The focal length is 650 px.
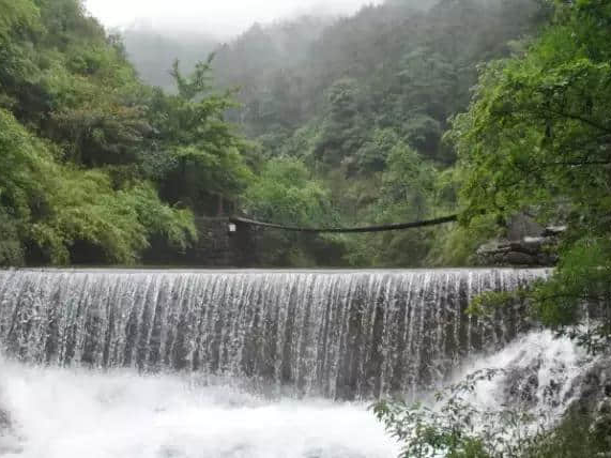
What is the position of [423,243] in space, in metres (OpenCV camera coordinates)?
(3.49, 0.43, 19.30)

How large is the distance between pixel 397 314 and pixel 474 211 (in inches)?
232

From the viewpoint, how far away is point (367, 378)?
10.0 m

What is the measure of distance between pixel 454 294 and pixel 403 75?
28.2 meters

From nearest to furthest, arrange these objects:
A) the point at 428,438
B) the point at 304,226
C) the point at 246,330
the point at 428,438 < the point at 246,330 < the point at 304,226

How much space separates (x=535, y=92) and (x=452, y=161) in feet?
92.2

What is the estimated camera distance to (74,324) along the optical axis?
1109cm

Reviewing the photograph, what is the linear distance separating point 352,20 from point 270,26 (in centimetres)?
2446

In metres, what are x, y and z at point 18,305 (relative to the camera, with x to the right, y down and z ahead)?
(-4.83, 1.29, 11.08)

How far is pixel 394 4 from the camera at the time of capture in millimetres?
59174

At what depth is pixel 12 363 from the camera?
10756 millimetres

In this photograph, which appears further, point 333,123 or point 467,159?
point 333,123

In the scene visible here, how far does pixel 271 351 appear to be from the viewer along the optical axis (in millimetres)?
10603

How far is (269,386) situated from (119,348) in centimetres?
269

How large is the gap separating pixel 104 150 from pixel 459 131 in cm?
966

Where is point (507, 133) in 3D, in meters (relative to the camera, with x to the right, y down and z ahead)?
(1.24, -0.59, 3.99)

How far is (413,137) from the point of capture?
32272mm

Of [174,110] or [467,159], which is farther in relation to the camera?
[174,110]

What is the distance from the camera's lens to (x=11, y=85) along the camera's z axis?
16181 mm

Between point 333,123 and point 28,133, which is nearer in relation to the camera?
point 28,133

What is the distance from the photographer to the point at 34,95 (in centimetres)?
1671

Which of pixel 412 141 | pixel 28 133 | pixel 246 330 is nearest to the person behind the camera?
pixel 246 330

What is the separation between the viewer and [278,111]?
4584cm
